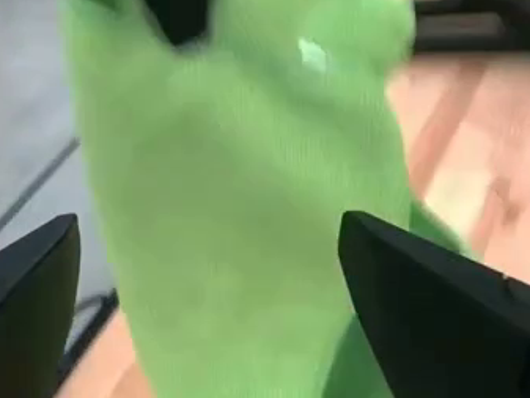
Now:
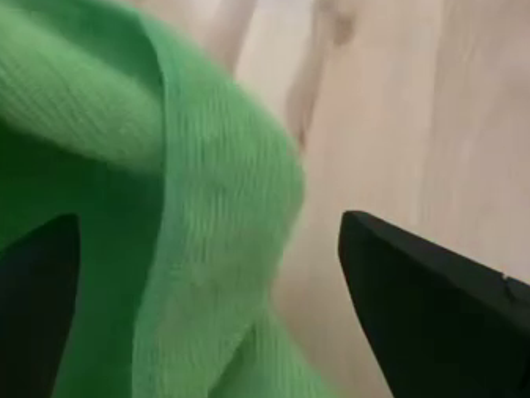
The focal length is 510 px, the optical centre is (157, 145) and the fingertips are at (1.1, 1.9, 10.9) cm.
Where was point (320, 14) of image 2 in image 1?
[493, 194]
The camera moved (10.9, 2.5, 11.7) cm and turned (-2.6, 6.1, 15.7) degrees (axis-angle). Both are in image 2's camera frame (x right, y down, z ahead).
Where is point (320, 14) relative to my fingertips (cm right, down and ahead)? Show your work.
Same point in image 1: (493, 194)
Lens distortion: small
Without the rotation = (493, 194) rotated by (2.6, -6.1, -15.7) degrees = (418, 89)
Disparity in x = 418 − 320 = 98 px
Pixels from centre = 418 − 157 = 261 px
Depth = (focal length × move right − pixels from centre × move ahead) ÷ disparity = (510 × 10.9 − 261 × 11.7) ÷ 98 = (5559 − 3053.7) ÷ 98 = 2505.3 ÷ 98 = 25.6 cm
Right of the camera = (x − centre x) × depth ÷ focal length = (320 − 157) × 25.6 ÷ 510 = 8.2 cm
Down from the camera = (y − centre y) × depth ÷ focal length = (14 − 145) × 25.6 ÷ 510 = -6.6 cm
From the fingertips = (right, down, depth) − fingertips = (8.2, -6.6, 25.6) − (1.1, 1.9, 10.9) = (7.1, -8.5, 14.7) cm
Between the fingers? no
